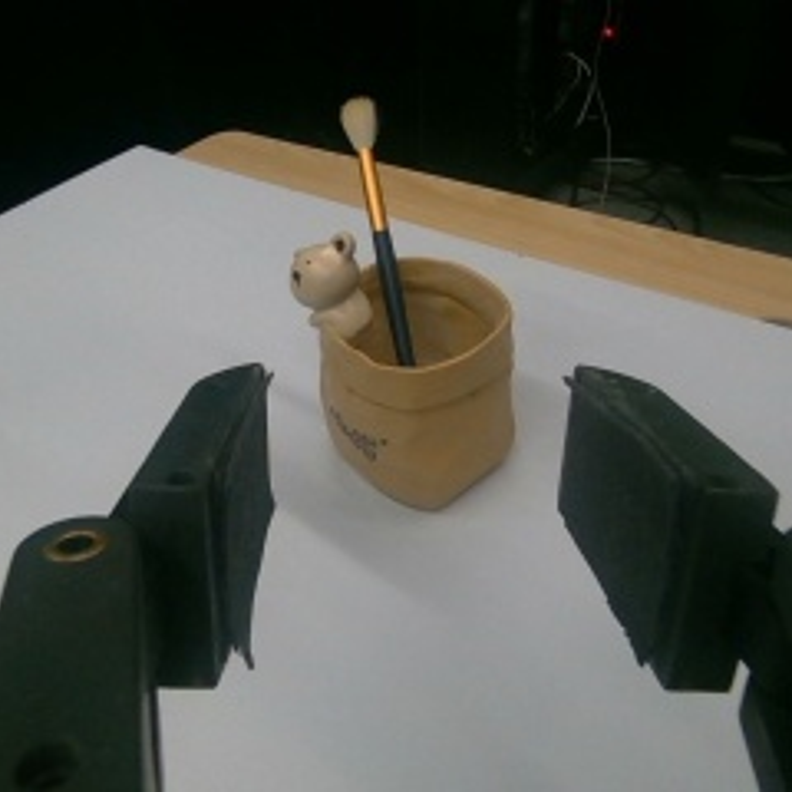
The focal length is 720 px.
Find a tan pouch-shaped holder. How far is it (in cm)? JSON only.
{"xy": [420, 427], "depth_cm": 26.4}
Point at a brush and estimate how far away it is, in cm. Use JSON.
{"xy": [358, 110], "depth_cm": 29.3}
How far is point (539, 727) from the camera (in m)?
0.23
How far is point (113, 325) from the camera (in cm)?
44.4
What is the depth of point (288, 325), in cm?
41.7
